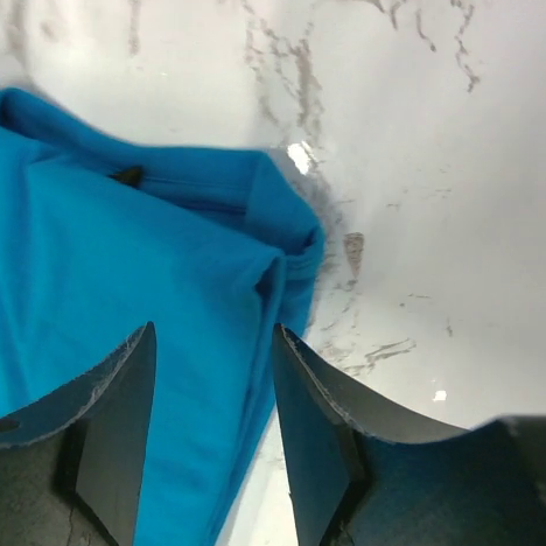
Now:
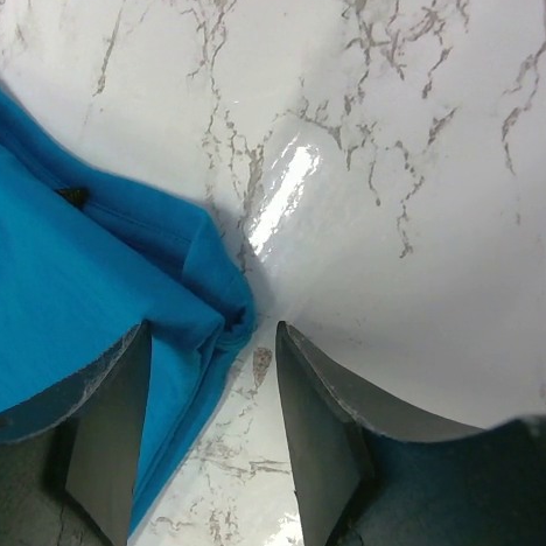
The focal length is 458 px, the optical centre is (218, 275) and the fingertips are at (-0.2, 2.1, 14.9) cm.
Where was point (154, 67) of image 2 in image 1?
[182, 8]
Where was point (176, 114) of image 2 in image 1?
[214, 43]
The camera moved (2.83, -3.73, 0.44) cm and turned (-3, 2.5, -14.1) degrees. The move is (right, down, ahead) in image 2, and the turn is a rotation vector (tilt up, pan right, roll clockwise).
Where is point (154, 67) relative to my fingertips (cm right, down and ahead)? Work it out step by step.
Same point in image 1: (182, 8)
Lens distortion: small
Corrected for the turn = (182, 8) rotated by (3, -2.5, 14.1) degrees = (232, -29)
Disparity in y = -29 - 67 = -96 px
Pixels from centre = -29 - 275 = -304 px
Depth = (focal length * move down - pixels from centre * move ahead) / disparity = (458 * (-3.73) - (-304) * 0.44) / (-96) = (-1708.34 - (-133.76)) / (-96) = -1574.58 / (-96) = 16.4 cm
Right of the camera = (x - centre x) * depth / focal length = (154 - 218) * 16.4 / 458 = -2.3 cm
Down from the camera = (y - centre y) * depth / focal length = (67 - 275) * 16.4 / 458 = -7.4 cm
From the fingertips = (right, down, depth) - fingertips = (-2.3, -7.4, 16.4) - (-0.2, 2.1, 14.9) = (-2.1, -9.5, 1.5) cm
Between the fingers? no
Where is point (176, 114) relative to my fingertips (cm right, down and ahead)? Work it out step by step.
Same point in image 1: (214, 43)
Lens distortion: small
Corrected for the turn = (214, 43) rotated by (3, -2.5, 14.1) degrees = (255, 16)
Disparity in y = 16 - 114 = -98 px
Pixels from centre = 16 - 275 = -259 px
Depth = (focal length * move down - pixels from centre * move ahead) / disparity = (458 * (-3.73) - (-259) * 0.44) / (-98) = (-1708.34 - (-113.96)) / (-98) = -1594.38 / (-98) = 16.3 cm
Right of the camera = (x - centre x) * depth / focal length = (176 - 218) * 16.3 / 458 = -1.5 cm
Down from the camera = (y - centre y) * depth / focal length = (114 - 275) * 16.3 / 458 = -5.7 cm
From the fingertips = (right, down, depth) - fingertips = (-1.5, -5.7, 16.3) - (-0.2, 2.1, 14.9) = (-1.3, -7.8, 1.4) cm
Between the fingers? no
